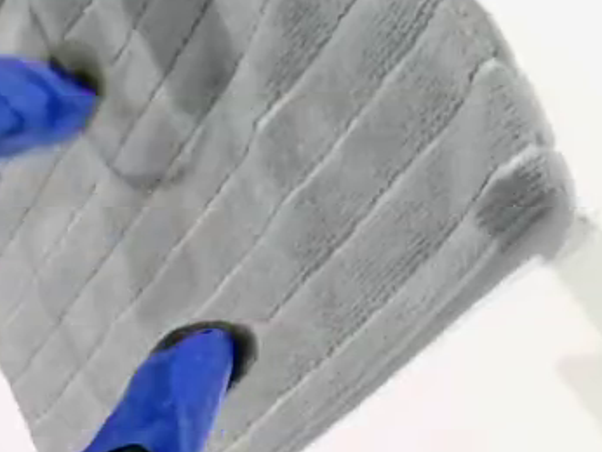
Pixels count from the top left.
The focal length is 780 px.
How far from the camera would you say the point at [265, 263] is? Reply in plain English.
I'd say 28.7 cm.

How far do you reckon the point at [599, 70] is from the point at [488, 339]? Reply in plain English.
About 8.1 cm.

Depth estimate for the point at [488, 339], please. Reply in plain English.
Maybe 23.3 cm.

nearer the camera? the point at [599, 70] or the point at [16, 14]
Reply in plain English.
The point at [599, 70] sits closer.

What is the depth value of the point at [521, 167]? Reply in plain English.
Estimated at 21.2 cm.

